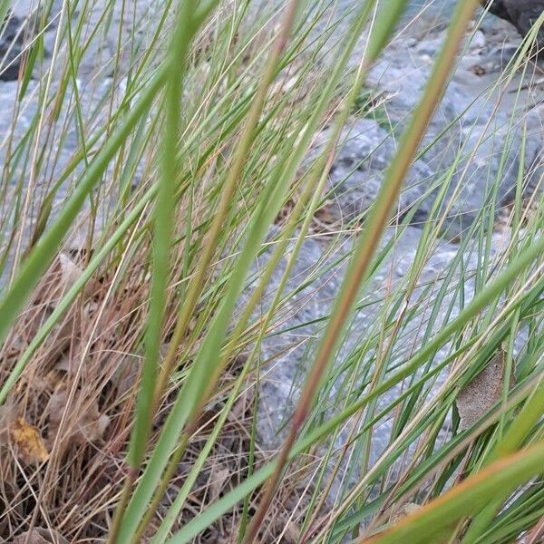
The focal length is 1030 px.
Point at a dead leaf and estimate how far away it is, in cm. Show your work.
Pixel: (481, 392)
Opposite edges: (459, 428), (505, 354)
Size in pixels = sqrt((505 - 459)**2 + (428 - 354)**2) = 87 px
True size ~ 5.8 cm
Depth = focal length * true size / size in pixels = 1030 * 5.8 / 87 = 68.7 cm
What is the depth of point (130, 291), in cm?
86.6
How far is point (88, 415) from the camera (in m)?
0.844
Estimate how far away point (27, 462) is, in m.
0.823
